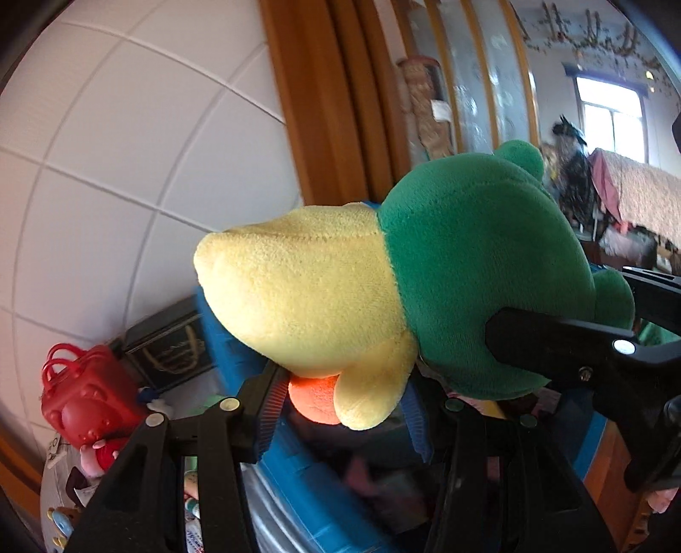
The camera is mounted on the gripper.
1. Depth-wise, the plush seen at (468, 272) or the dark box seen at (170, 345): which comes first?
The nearer one is the plush.
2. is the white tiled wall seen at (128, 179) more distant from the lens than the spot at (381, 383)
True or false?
true
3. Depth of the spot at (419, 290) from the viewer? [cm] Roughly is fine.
About 8 centimetres from the camera.
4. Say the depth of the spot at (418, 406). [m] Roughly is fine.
Looks like 0.08 metres.
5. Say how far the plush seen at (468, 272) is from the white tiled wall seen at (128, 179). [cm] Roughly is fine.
Somewhere around 76 centimetres.
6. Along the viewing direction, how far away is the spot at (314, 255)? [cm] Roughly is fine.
It's roughly 8 centimetres from the lens.
